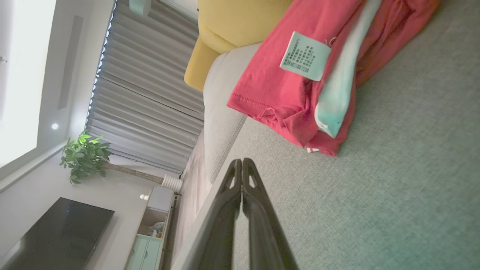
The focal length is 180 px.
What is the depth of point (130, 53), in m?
3.114
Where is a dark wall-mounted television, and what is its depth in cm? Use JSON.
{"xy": [55, 246], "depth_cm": 189.7}
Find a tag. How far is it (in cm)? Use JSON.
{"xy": [304, 61], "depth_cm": 13.7}
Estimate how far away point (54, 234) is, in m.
1.994
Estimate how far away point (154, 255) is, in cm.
210.9
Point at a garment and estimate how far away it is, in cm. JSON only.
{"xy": [274, 96], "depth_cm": 19.0}
